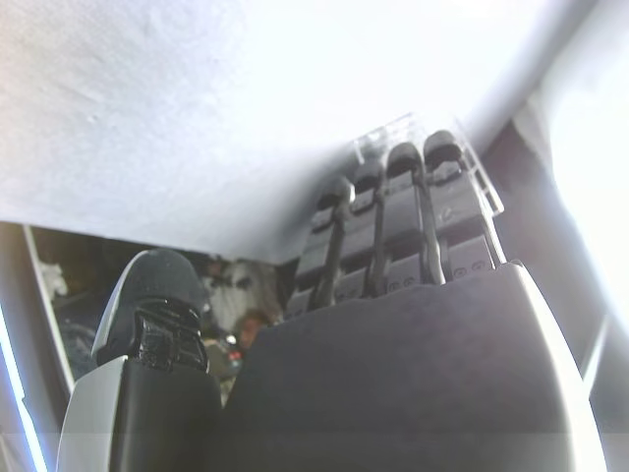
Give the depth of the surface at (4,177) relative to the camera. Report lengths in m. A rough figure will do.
about 0.24 m
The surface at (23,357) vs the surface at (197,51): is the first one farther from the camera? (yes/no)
yes
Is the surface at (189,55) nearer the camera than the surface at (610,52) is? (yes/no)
yes
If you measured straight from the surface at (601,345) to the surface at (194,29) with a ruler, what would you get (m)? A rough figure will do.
about 0.83 m
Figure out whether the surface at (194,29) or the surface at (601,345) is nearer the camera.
the surface at (194,29)
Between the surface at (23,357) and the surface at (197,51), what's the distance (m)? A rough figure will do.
about 0.56 m
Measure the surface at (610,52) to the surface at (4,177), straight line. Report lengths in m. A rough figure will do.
about 0.62 m
